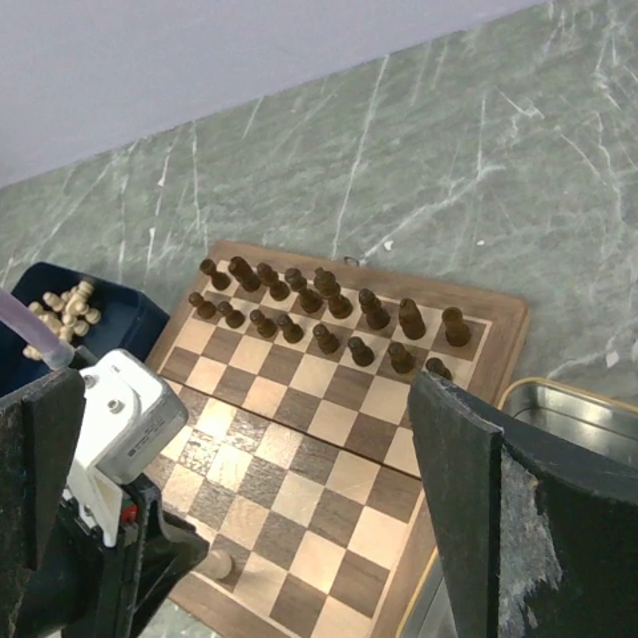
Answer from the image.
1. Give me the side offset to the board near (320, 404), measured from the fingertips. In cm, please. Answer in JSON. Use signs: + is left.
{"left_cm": -4.5}
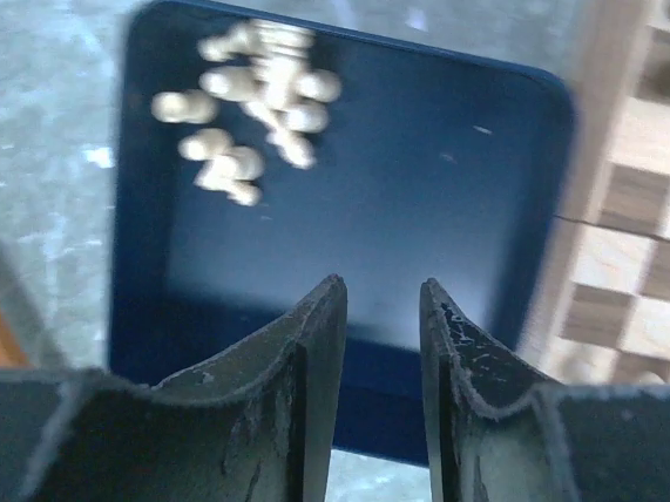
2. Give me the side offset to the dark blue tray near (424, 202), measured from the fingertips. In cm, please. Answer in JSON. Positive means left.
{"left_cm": -1.6}
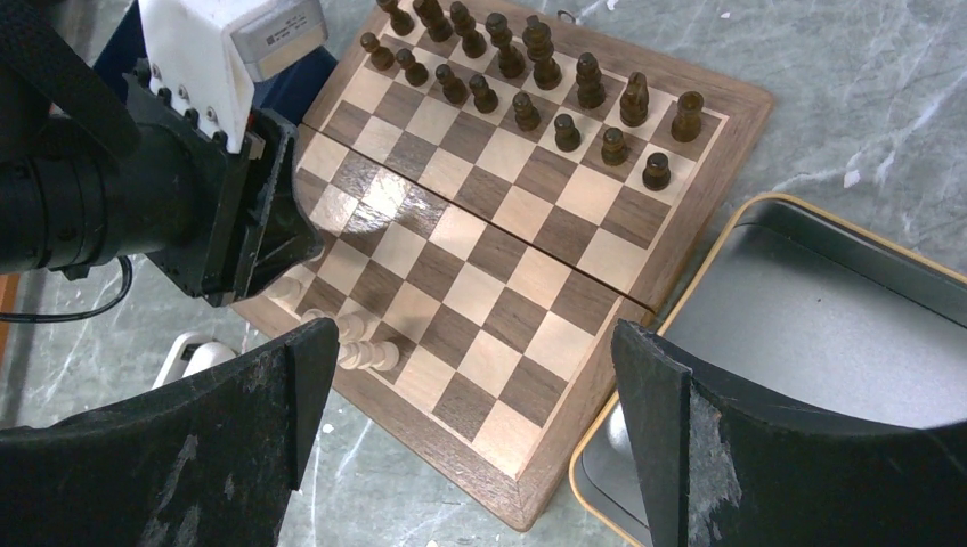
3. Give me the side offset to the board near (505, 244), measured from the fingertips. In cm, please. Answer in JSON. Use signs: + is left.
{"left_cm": -1.3}
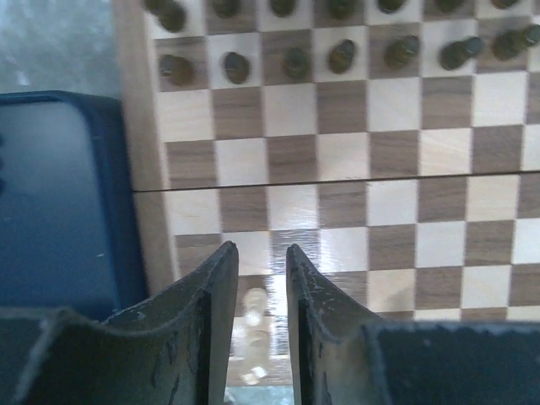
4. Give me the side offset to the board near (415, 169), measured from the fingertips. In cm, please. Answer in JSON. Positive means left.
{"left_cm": -8.9}
